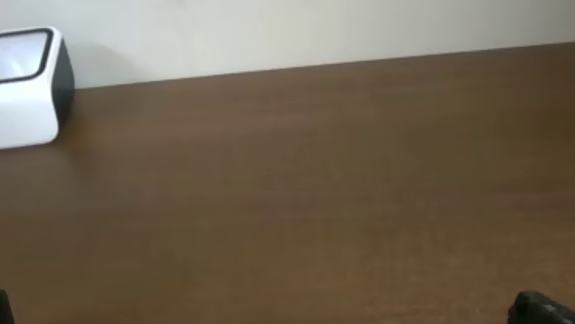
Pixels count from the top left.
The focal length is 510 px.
Q1. Going by depth from the camera, is the scanner at (16, 91) the nearer one relative to point (100, 7)?
1. No 2. Yes
A1. 2

Q2. Going by depth from the camera, is point (64, 47) the nearer one relative to point (306, 268)?
1. No 2. Yes
A2. 1

Q3. Going by depth from the camera, is point (525, 30) the nearer one relative to point (298, 282)?
1. Yes 2. No
A3. 2

